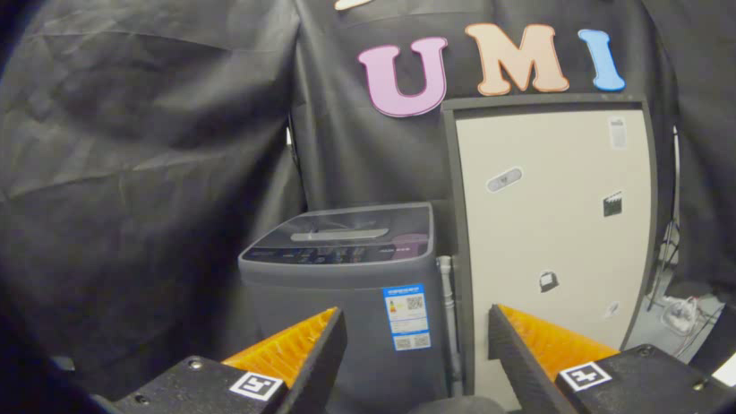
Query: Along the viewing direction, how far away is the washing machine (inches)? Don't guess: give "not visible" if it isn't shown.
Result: ~16.9 inches
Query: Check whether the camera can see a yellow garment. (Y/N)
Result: N
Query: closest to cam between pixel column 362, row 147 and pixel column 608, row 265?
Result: Pixel column 608, row 265
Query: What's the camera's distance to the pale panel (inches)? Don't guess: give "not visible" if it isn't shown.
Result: ~14.3 inches
